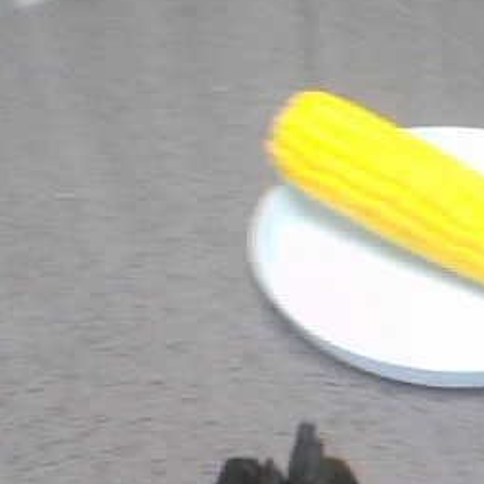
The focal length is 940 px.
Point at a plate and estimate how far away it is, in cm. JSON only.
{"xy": [385, 310], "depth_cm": 42.6}
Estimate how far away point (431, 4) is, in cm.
67.8
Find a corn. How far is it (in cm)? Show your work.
Location: (372, 171)
Edge pixels: (426, 257), (473, 172)
Apparent size = sqrt((473 - 426)**2 + (257 - 172)**2) = 97 px
True size ~ 4.3 cm
Depth = focal length * true size / apparent size = 940 * 4.3 / 97 = 41.7 cm
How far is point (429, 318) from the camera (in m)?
0.420
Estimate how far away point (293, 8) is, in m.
0.692
